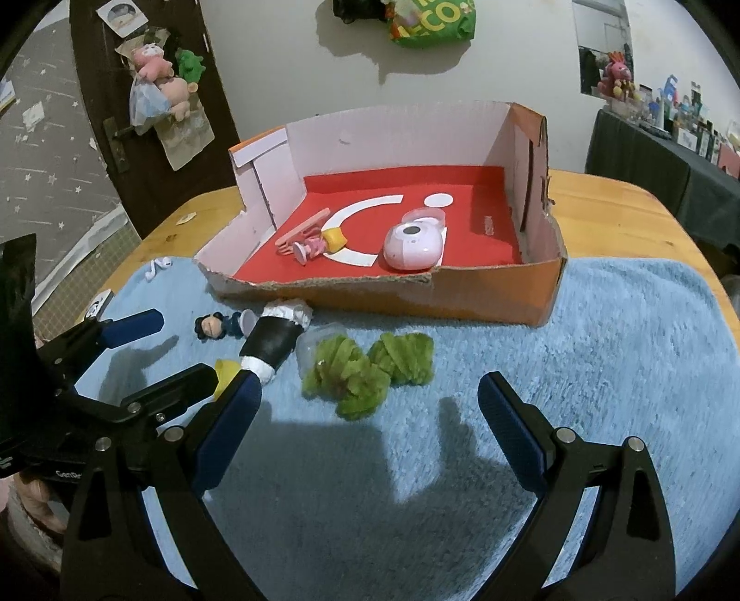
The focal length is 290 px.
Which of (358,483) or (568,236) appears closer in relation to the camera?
(358,483)

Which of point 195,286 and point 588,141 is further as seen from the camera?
point 588,141

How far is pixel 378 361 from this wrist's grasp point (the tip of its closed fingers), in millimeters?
14

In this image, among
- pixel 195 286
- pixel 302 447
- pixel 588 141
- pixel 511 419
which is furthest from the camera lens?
pixel 588 141

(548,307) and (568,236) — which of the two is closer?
(548,307)

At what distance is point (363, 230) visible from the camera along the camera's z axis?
10.96 inches

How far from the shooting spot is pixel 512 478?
10.3 centimetres

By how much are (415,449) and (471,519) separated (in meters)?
0.048

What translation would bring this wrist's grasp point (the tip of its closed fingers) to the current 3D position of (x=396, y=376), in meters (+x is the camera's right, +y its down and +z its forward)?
(0.014, 0.005, 0.013)

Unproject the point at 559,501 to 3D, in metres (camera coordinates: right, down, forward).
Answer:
(0.043, 0.046, 0.040)

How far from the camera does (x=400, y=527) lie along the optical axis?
0.098 metres

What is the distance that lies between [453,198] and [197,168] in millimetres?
1375

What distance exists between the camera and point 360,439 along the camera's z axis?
136mm

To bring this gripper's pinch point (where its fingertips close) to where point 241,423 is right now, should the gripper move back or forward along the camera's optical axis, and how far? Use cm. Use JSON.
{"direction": "back", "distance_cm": 4.1}

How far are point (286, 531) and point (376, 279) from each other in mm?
140

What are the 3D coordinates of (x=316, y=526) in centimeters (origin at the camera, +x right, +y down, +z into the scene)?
(-2.5, 11.2, 10.3)

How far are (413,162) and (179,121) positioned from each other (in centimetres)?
125.6

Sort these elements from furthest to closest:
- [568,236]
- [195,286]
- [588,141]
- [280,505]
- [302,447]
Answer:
[588,141] → [195,286] → [568,236] → [302,447] → [280,505]

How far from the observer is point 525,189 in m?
0.218

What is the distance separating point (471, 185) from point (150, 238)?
0.609 metres

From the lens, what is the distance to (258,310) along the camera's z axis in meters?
0.225

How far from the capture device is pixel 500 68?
786 mm

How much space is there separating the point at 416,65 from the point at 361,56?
0.795 feet

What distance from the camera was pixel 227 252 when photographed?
0.838 feet

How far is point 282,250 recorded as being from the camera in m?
0.267

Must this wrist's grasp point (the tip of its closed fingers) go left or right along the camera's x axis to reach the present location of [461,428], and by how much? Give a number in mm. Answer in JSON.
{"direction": "right", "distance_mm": 47}

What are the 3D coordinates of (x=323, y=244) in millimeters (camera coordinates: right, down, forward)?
(-39, -45, 250)
